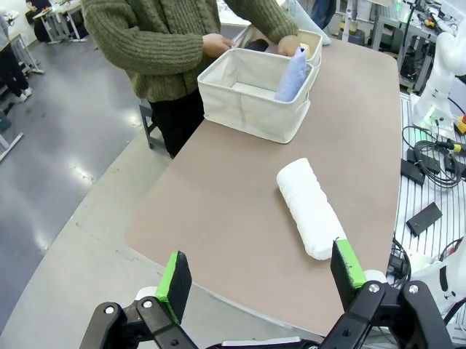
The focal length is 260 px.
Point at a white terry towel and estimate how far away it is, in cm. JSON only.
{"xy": [319, 227], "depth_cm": 49.0}
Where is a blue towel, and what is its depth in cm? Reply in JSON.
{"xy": [295, 74], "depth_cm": 65.8}
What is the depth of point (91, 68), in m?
2.91
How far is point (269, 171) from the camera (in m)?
0.66
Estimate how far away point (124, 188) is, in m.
1.74
